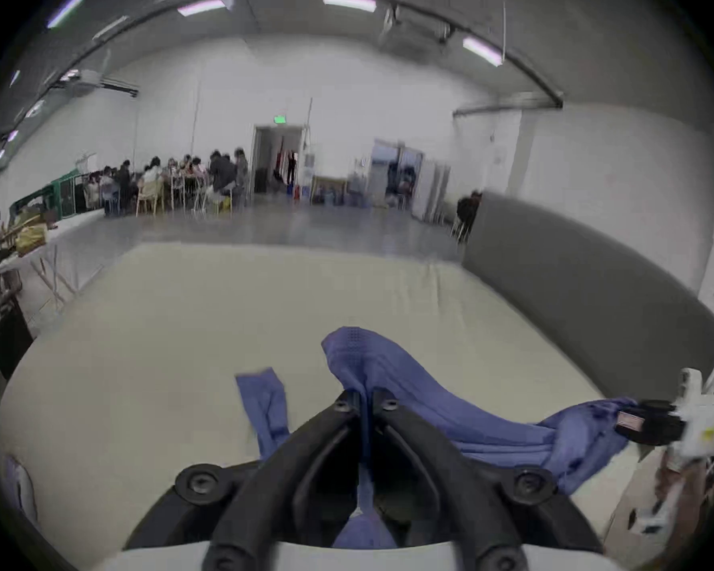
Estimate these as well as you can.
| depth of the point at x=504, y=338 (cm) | 72.6 |
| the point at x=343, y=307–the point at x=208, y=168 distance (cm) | 483.3 |
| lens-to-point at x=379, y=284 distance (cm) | 94.2 |
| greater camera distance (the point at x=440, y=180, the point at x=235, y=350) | point at x=440, y=180 |
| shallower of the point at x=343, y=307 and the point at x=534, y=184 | point at x=343, y=307 |
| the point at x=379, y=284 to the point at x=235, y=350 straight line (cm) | 61.7 |
